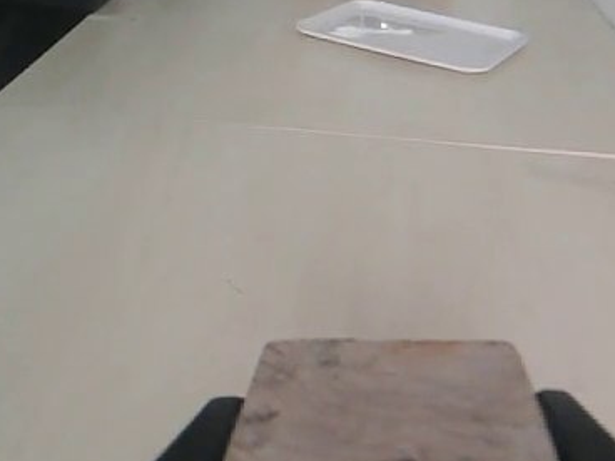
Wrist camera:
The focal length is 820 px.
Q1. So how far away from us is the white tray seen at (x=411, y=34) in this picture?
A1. The depth is 1050 mm.

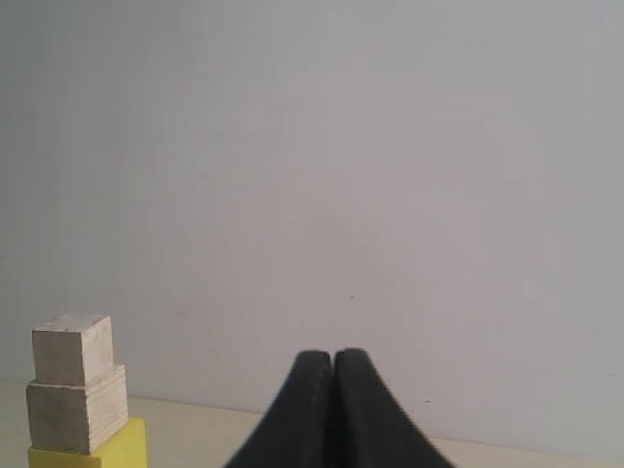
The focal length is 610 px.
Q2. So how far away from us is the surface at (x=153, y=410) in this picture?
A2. The depth is 800 mm.

